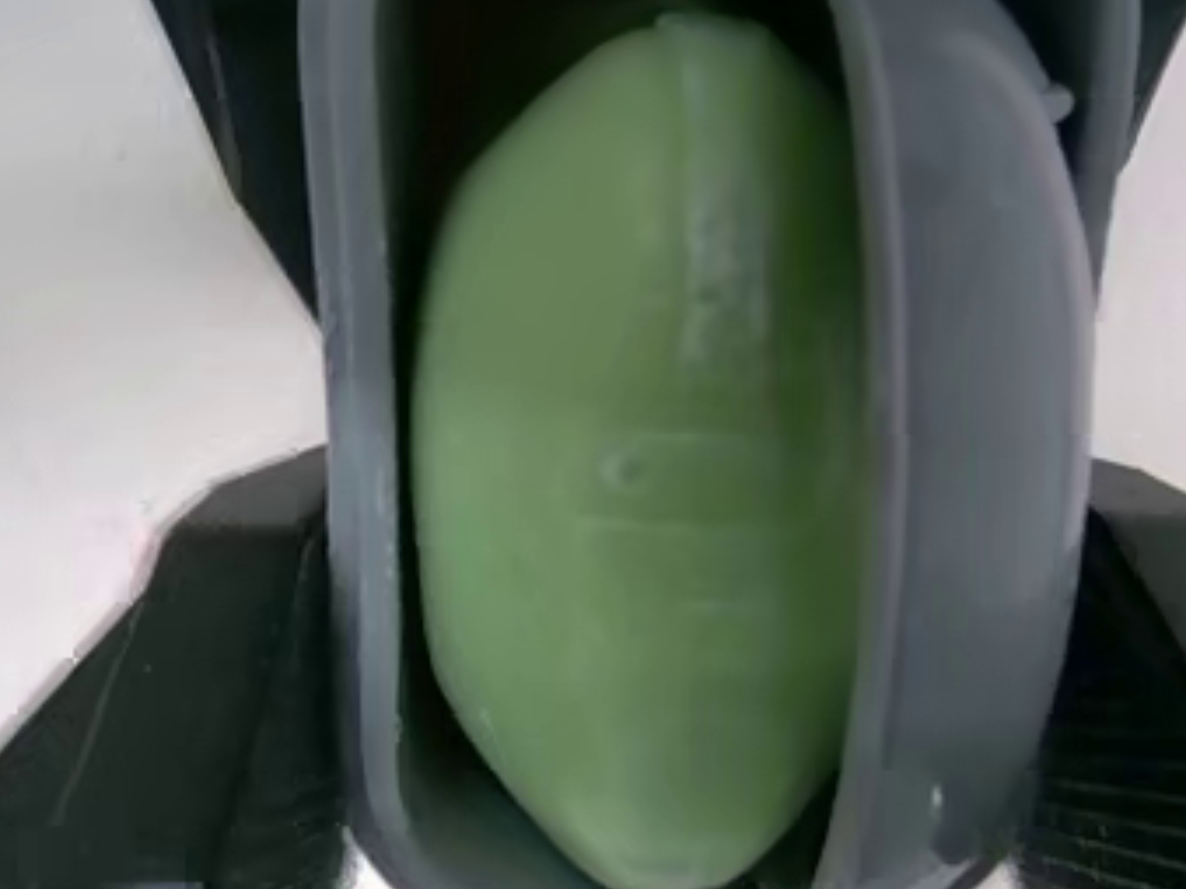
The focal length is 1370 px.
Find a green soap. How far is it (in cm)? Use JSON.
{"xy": [641, 309], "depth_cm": 5.8}
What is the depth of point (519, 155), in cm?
6.4
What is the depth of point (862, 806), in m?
0.063
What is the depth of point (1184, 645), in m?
0.064
